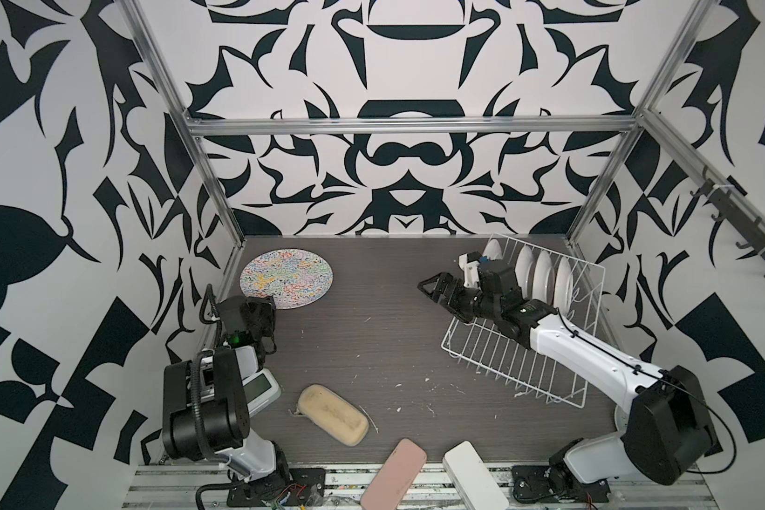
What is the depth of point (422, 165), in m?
1.080
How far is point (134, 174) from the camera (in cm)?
78.5
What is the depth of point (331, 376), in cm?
94.2
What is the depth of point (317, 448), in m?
0.814
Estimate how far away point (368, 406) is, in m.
0.870
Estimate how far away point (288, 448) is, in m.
0.831
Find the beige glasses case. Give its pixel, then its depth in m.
(333, 414), 0.817 m
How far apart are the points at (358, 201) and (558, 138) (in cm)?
62.9
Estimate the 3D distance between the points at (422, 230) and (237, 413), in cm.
93.5
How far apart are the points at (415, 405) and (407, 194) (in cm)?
65.2
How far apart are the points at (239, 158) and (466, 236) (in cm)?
79.0
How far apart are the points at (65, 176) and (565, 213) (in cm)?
130.4
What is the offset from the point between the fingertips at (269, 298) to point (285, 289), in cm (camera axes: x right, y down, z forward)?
3.1, -2.4, 3.6
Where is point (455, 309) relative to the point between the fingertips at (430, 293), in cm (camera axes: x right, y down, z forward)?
4.3, 2.7, -9.2
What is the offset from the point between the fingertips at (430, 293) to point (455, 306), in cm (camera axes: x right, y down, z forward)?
4.2, 2.1, -9.5
